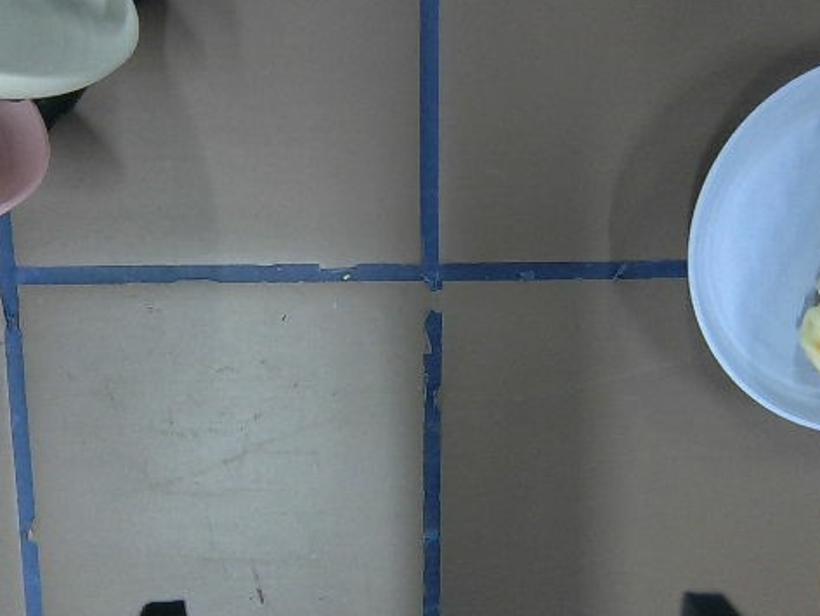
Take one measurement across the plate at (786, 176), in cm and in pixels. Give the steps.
True span ≈ 18.5 cm
Edges: (801, 77), (801, 424)
Span in pixels = 424 − 77 = 347 px
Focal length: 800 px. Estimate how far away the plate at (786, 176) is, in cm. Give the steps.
Distance from the camera = focal length × true span ÷ span in pixels = 800 × 18.5 ÷ 347 = 42.7 cm
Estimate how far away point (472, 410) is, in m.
0.465
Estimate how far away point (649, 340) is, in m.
0.457
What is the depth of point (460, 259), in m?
0.451
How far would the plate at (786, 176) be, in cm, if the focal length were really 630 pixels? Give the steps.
Distance from the camera = focal length × true span ÷ span in pixels = 630 × 18.5 ÷ 347 = 33.6 cm
